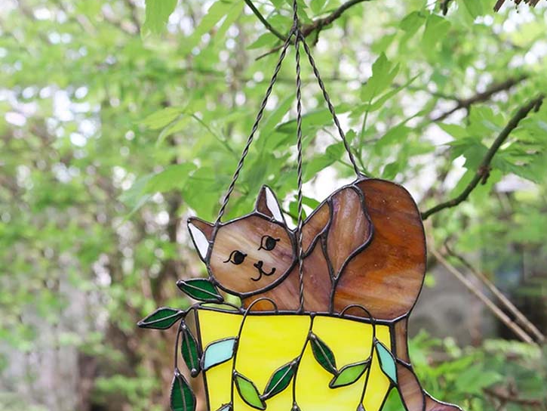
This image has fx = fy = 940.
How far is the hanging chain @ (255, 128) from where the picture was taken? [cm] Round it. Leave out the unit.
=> 53
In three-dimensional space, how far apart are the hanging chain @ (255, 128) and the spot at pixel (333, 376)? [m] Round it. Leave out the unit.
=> 0.15
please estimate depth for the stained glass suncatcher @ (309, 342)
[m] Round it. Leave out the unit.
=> 0.53
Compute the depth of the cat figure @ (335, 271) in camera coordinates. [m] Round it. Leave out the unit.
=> 0.53
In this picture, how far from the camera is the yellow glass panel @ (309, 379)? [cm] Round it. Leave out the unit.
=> 54
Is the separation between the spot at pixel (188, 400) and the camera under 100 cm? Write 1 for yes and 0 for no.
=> 1
